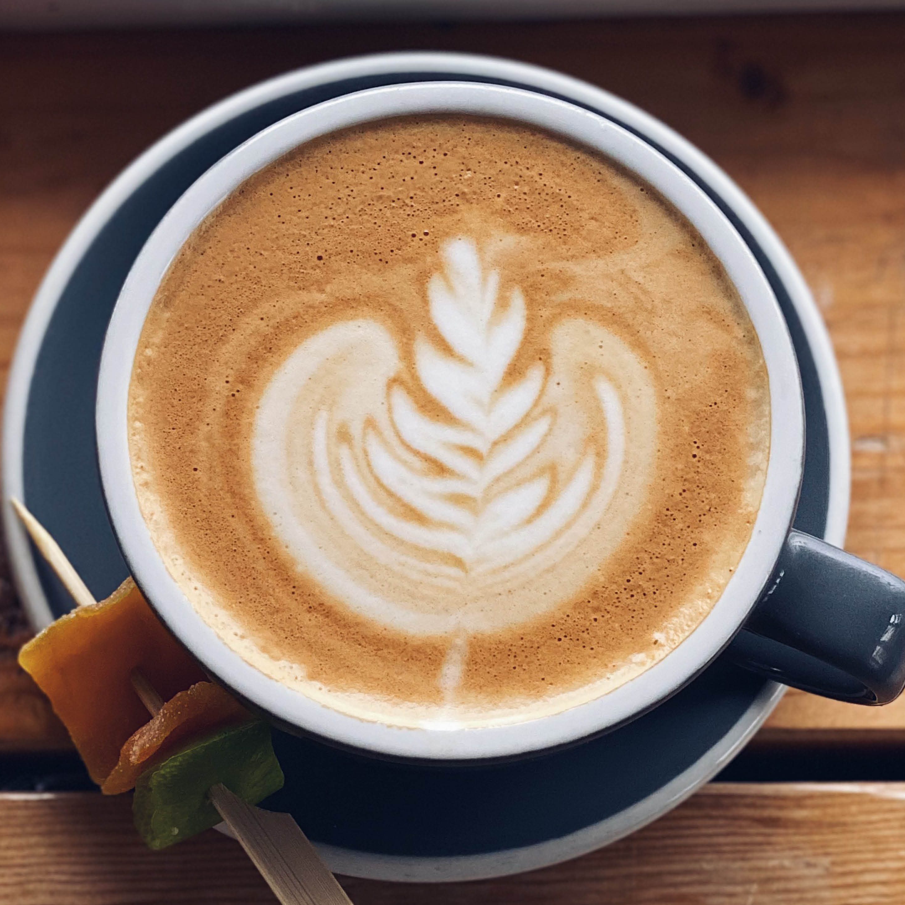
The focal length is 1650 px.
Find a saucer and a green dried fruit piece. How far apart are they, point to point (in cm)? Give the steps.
Saucer: pixel (326, 776), depth ~ 29.2 cm
Green dried fruit piece: pixel (194, 780), depth ~ 27.7 cm
Offset across the image ~ 2.2 cm
Depth offset = 29.2 - 27.7 = 1.5 cm
Straight-line distance = sqrt(offset across the image**2 + depth offset**2) = sqrt(2.2**2 + 1.5**2) = 2.7 cm
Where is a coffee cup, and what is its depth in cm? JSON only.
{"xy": [763, 584], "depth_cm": 26.3}
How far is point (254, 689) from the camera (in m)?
0.261
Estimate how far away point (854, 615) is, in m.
0.267
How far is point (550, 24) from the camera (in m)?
0.333
